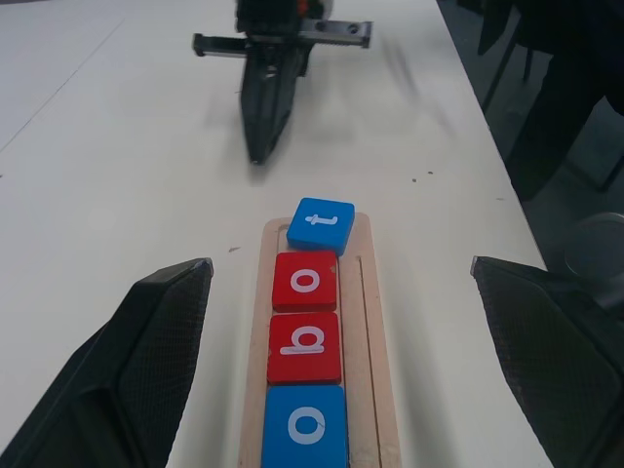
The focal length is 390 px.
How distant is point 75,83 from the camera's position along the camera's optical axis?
0.379 m

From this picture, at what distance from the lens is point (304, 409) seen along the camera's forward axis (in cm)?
13.1

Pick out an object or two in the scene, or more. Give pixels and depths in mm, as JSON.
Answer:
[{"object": "wooden tray", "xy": [368, 323], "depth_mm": 164}]

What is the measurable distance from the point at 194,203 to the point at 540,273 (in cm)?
20.8

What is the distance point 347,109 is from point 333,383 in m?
0.219

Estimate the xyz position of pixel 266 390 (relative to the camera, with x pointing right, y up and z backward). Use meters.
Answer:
(-0.017, -0.058, -0.145)

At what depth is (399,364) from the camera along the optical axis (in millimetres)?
164

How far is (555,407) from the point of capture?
70 millimetres

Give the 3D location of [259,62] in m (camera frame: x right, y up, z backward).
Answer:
(-0.033, 0.110, -0.241)

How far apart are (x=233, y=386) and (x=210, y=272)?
82 millimetres

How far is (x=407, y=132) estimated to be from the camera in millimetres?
272

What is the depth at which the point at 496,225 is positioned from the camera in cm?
21.3

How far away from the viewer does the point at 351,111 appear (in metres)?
0.294

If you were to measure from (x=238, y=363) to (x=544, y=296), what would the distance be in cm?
13.3

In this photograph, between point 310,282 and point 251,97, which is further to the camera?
point 251,97

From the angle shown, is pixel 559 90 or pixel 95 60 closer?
pixel 95 60

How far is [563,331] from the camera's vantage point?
0.224 feet

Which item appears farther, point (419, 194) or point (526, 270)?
point (419, 194)
